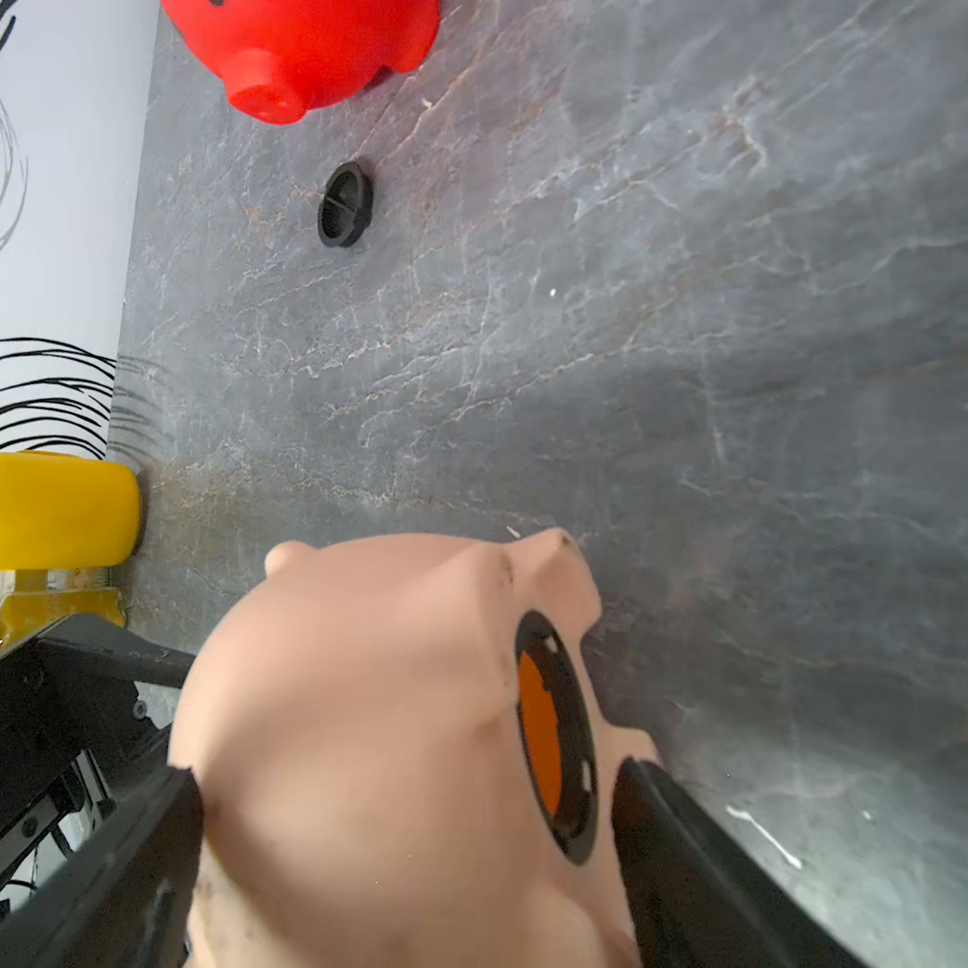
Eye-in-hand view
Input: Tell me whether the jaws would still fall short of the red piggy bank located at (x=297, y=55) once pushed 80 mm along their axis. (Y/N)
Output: Y.
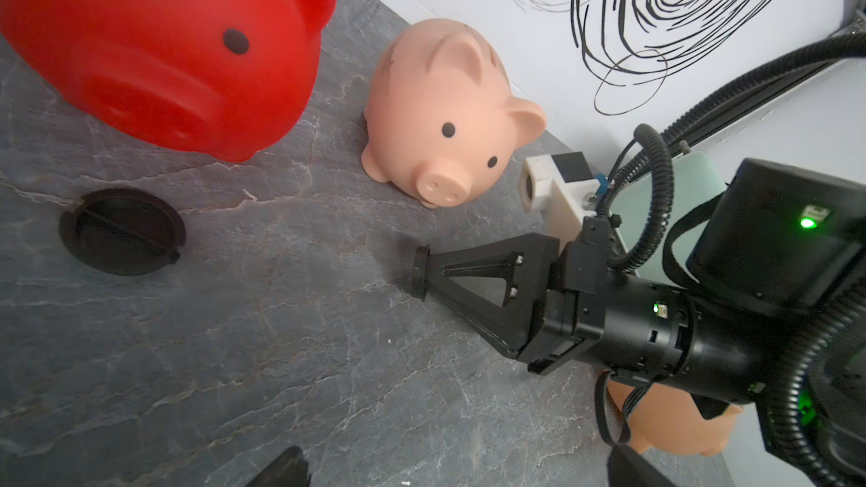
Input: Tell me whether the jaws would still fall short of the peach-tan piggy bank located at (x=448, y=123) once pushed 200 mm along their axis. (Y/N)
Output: N.
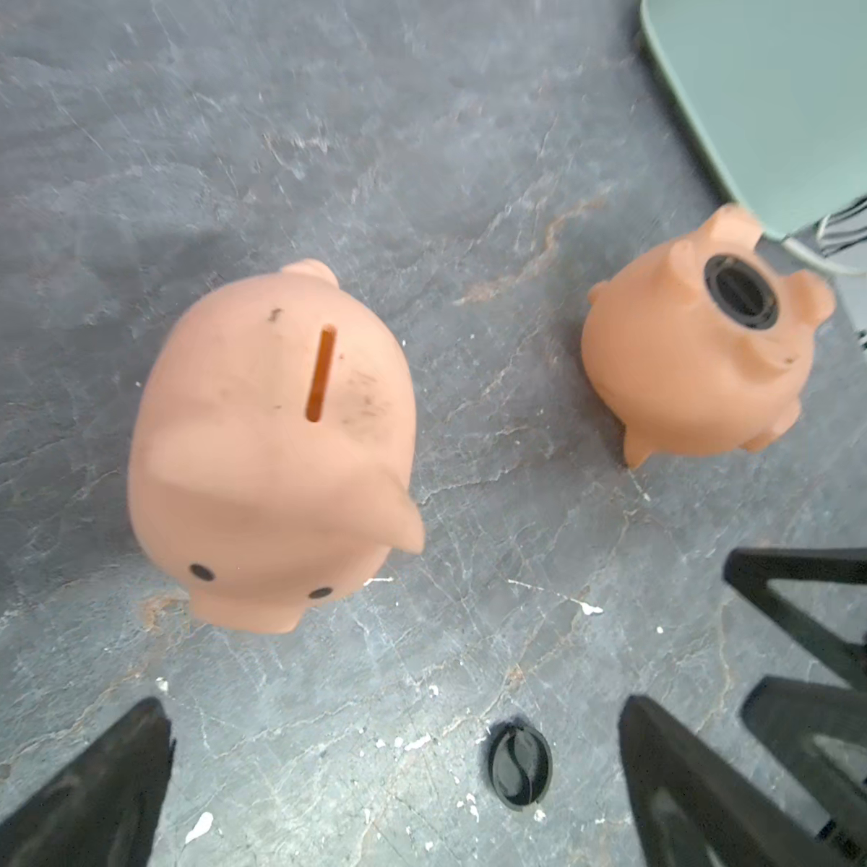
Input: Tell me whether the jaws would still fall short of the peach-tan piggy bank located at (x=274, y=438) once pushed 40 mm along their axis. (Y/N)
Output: Y.
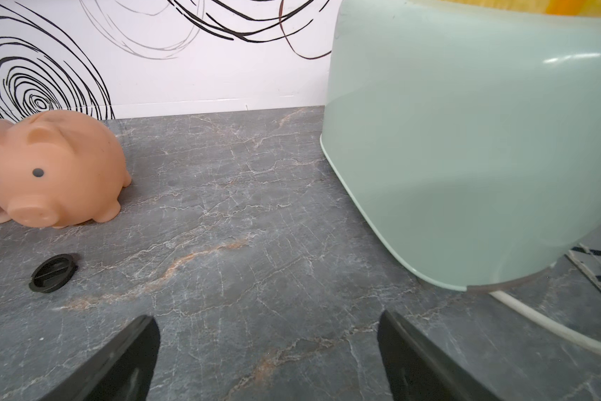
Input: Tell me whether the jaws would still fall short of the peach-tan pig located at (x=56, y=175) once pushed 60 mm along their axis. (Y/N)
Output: Y.
